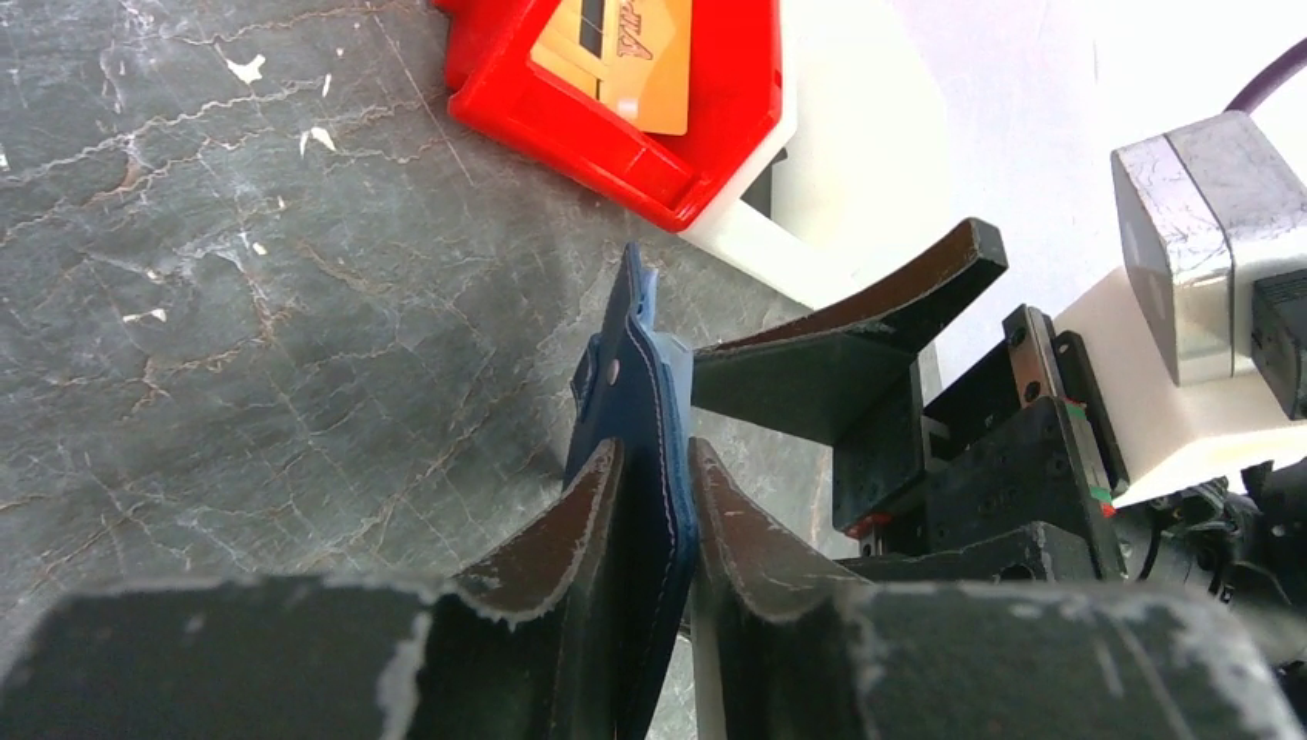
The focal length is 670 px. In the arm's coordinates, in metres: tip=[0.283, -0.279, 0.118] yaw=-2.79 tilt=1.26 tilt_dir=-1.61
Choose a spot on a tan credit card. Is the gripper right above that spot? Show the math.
Tan credit card: pixel (614, 42)
Going straight down, the gripper lands at: (401, 471)
Gap right in the image ≈ 0.067 m
Gap up in the image ≈ 0.183 m
Image right, in the arm's axes = (cos(yaw), sin(yaw)) = (cos(-2.79), sin(-2.79)) = (-0.939, -0.344)
Image up, in the arm's axes = (-sin(yaw), cos(yaw)) = (0.344, -0.939)
Move = gap right * image right + gap up * image up = 0.067 * (-0.939, -0.344) + 0.183 * (0.344, -0.939) = (0.000, -0.195) m
Goal = tip + move = (0.283, -0.279) + (0.000, -0.195) = (0.283, -0.474) m
Length of the move = sqrt(0.000^2 + (-0.195)^2) = 0.195 m
Lined up (within 0.02 m)? 0.195 >= 0.02, so no
